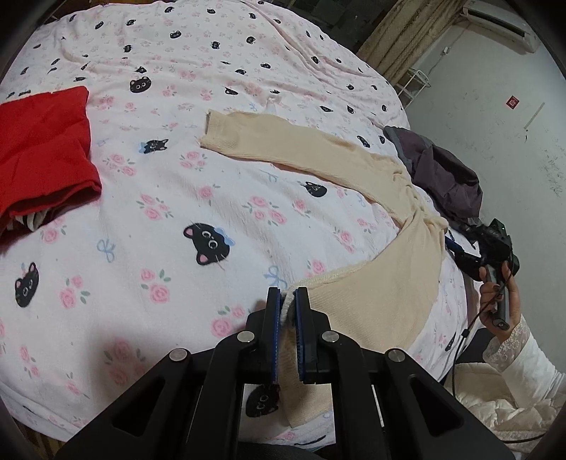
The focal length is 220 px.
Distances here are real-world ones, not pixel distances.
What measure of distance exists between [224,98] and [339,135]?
0.224 metres

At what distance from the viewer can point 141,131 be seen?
173 millimetres

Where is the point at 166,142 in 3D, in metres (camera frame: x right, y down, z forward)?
(-0.114, -0.095, 0.174)

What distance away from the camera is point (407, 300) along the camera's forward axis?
0.184m

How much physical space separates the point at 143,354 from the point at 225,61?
0.647 metres

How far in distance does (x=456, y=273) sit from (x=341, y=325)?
1.091 feet

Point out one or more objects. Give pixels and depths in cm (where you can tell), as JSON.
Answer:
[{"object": "cream knit sweater", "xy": [382, 283], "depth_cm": 17.2}, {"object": "folded red garment", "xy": [42, 152]}, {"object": "dark purple-grey garment", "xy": [442, 177], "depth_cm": 43.2}, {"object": "pink sheet", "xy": [177, 219], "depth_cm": 13.6}]

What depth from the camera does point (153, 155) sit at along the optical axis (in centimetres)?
15.8

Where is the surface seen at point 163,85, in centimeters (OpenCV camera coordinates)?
(-17.4, -22.2, 21.9)

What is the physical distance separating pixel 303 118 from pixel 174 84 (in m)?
0.231

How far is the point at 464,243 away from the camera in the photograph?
0.436m

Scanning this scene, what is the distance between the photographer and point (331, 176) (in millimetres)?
251

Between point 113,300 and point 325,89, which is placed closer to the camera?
point 113,300

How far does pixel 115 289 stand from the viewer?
0.094 m

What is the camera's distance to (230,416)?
0.043 meters

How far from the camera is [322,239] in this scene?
184 millimetres

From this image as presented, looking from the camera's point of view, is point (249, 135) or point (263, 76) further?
point (263, 76)

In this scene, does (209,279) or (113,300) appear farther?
(209,279)
